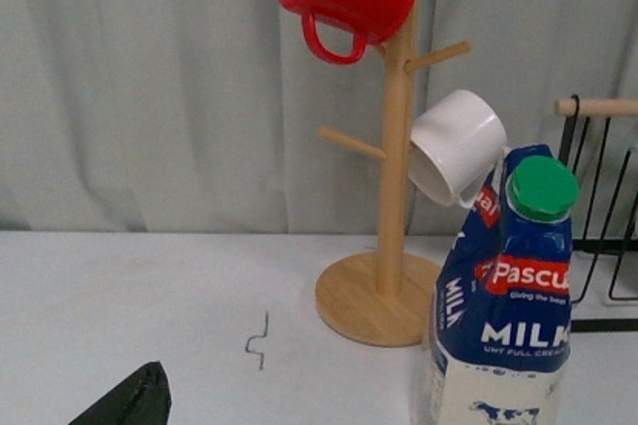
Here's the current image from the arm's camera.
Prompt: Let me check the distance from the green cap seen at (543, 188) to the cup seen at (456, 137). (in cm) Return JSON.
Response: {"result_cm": 19.4}

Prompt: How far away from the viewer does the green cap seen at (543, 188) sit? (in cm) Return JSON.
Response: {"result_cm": 28.2}

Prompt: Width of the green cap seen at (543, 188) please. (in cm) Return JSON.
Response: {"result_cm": 3.0}

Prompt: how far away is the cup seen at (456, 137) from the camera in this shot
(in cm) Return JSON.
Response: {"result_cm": 46.8}

